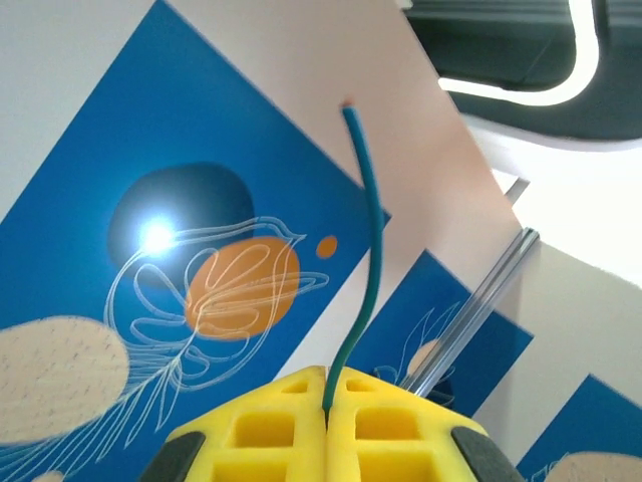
[request] Could you estimate how far the spot at column 608, row 301 is from the camera?
A: 755 mm B: 1203 mm
[reply] A
[request] Check whether the distance from the camera to the spot at column 559, row 341 is below 300 mm.
A: No B: Yes
[reply] A
[request] Where along the depth axis is the spot at column 600, row 136, counting from the camera?
A: 4256 mm B: 2355 mm C: 7691 mm D: 1303 mm
[reply] B
[request] Estimate how far from the lens the spot at column 9, row 216 is.
A: 199 mm B: 566 mm C: 336 mm D: 955 mm
[reply] C
